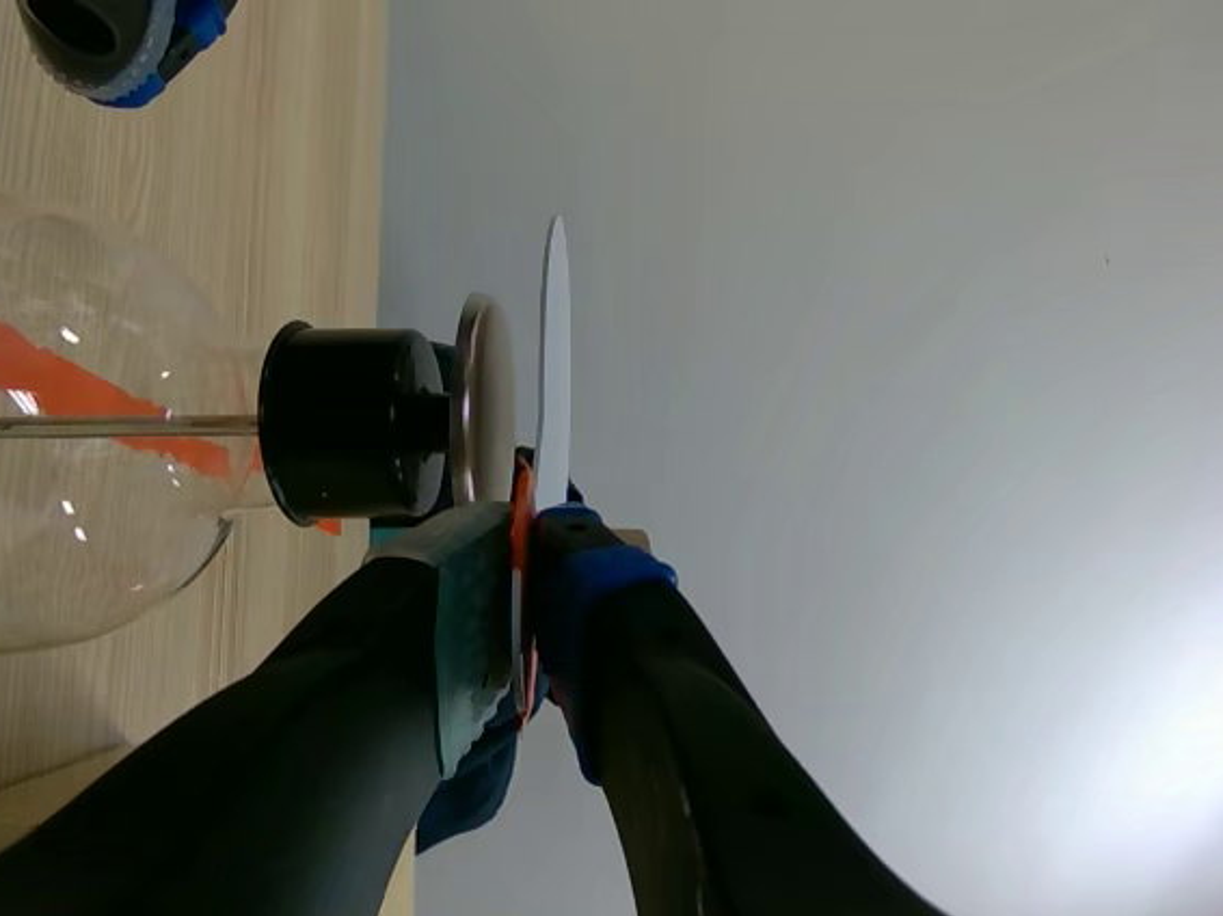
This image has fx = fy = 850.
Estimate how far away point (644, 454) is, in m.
1.117
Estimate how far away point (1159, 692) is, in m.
1.339
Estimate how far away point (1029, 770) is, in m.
1.441
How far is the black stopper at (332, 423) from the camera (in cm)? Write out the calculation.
Physical span ≈ 3.3 cm
Edges: (260, 423), (448, 423)
Apparent span = 448 − 260 = 188 px
Distance from the camera = focal length × physical span ÷ apparent span = 850 × 3.3 ÷ 188 = 14.9 cm
